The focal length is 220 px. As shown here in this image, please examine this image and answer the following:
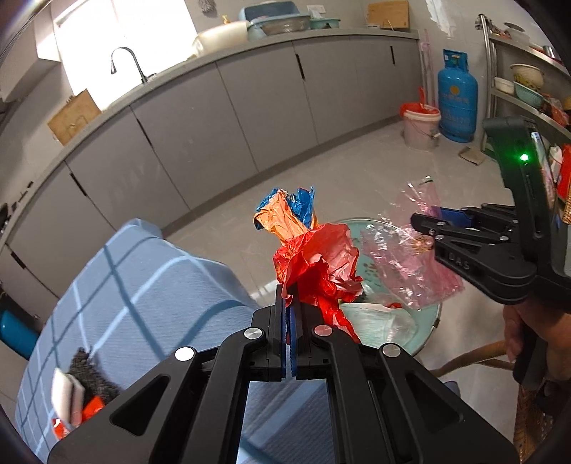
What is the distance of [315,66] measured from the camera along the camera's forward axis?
3.038ft

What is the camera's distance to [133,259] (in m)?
0.27

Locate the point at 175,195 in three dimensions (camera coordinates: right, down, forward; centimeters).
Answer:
(-54.9, -20.0, 102.7)

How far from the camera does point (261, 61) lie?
0.81 meters

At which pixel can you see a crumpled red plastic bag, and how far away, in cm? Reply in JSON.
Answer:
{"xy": [318, 261], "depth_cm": 12.0}

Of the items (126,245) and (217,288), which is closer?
(217,288)

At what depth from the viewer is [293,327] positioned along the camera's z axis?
86 millimetres

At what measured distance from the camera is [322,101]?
3.546 ft

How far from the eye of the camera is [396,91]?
1235mm

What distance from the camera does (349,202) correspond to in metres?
0.97

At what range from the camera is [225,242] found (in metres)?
1.00

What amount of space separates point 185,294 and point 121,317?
107 millimetres

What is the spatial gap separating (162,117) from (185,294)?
0.93m

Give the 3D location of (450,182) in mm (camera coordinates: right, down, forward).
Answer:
(862, -265, 873)

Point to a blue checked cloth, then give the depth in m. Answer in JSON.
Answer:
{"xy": [143, 286], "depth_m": 0.229}

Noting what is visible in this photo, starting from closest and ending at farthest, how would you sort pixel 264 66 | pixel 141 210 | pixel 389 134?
pixel 264 66, pixel 141 210, pixel 389 134

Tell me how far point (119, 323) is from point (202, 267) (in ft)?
0.44

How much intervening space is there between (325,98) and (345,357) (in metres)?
1.32

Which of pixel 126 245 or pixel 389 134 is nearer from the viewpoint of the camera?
pixel 126 245
